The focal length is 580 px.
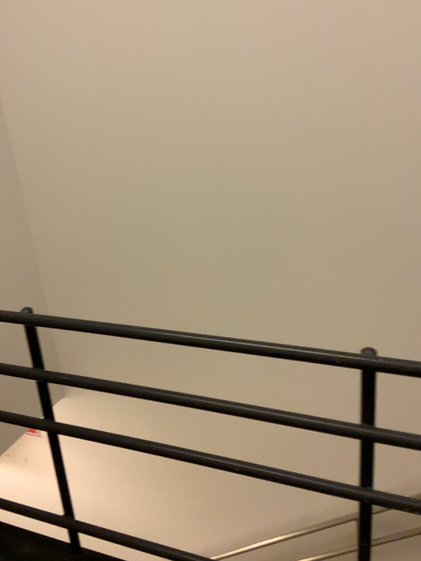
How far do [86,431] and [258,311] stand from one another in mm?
1283

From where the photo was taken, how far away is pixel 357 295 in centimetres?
253

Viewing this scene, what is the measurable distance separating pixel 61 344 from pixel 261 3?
180 cm

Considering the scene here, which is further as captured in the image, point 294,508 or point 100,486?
point 100,486

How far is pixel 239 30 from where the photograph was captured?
2.28 metres

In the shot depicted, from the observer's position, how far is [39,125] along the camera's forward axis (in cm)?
282

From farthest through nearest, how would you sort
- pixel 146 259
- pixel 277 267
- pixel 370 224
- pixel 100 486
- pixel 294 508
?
1. pixel 100 486
2. pixel 294 508
3. pixel 146 259
4. pixel 277 267
5. pixel 370 224

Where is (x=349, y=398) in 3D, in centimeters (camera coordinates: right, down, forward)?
(66, 56, 278)

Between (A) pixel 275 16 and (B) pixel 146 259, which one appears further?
(B) pixel 146 259

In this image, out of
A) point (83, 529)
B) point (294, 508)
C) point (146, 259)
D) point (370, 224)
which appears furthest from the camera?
point (294, 508)

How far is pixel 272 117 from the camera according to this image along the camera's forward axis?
7.77 ft

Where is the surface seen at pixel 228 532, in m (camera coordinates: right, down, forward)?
(0.10, 1.47, 3.40)

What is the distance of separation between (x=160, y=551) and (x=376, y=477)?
1280mm

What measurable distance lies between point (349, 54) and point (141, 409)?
2151mm

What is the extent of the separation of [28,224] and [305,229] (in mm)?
1488

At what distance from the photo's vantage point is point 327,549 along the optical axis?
318cm

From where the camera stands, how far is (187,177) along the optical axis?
2628 millimetres

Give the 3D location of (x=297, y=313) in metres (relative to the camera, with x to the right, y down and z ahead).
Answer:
(0.40, 0.15, 2.68)

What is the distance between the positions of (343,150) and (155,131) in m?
0.85

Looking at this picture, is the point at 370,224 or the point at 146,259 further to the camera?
the point at 146,259

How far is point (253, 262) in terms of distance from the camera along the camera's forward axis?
105 inches

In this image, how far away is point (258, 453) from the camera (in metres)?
3.02

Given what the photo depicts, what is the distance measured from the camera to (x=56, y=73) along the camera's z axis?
105 inches
